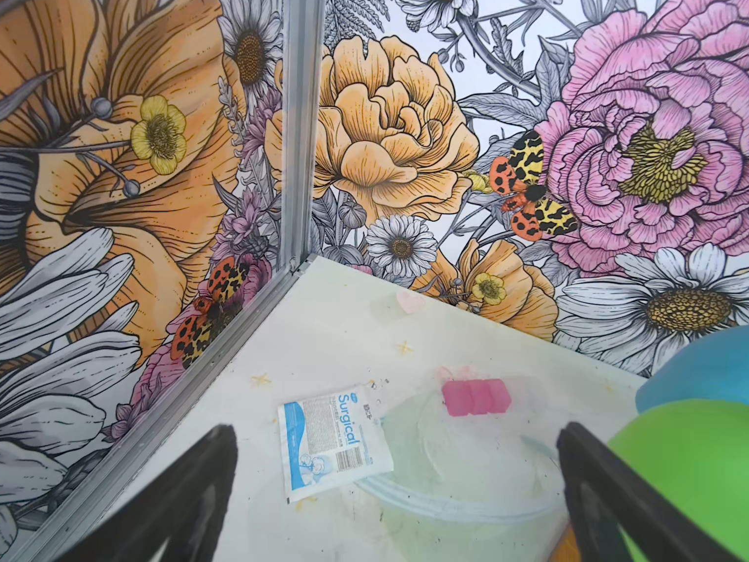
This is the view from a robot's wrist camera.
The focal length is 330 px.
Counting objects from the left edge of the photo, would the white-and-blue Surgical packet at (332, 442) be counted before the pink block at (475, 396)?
yes
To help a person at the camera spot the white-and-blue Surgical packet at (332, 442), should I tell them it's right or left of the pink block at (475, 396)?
left
